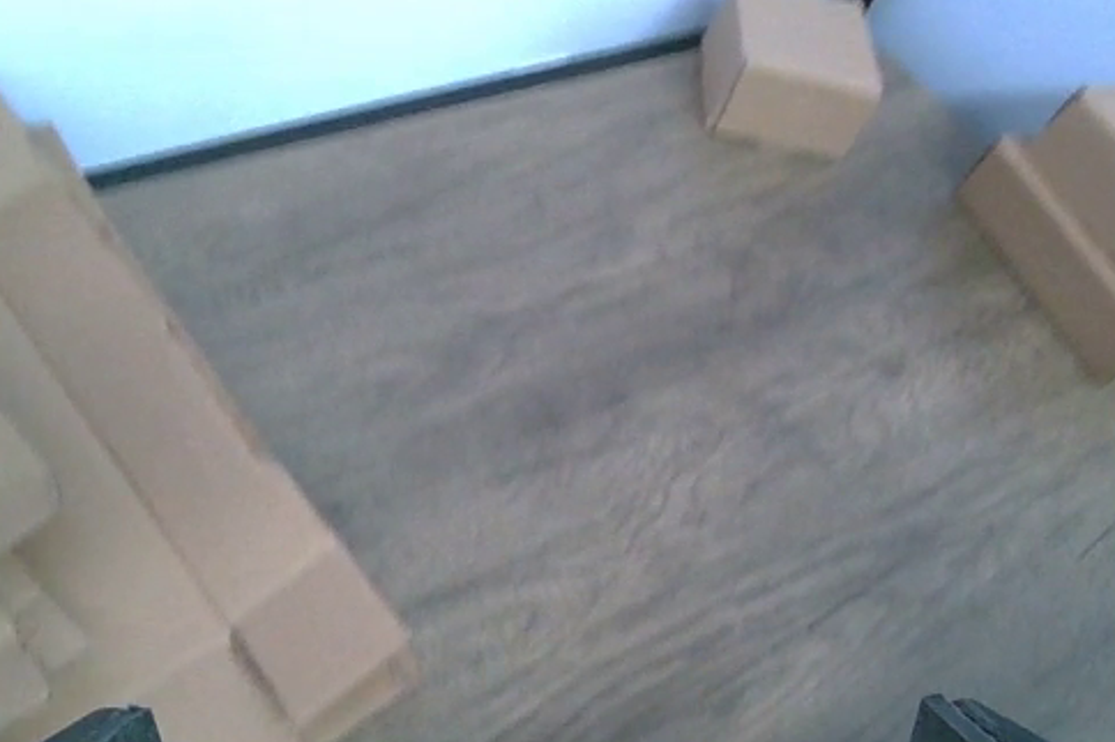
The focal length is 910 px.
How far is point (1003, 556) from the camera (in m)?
0.509
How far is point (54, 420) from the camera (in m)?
0.413
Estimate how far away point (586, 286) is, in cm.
54.8
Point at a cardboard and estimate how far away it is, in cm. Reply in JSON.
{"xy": [1058, 261], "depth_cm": 61.0}
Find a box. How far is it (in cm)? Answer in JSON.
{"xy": [791, 74], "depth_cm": 61.1}
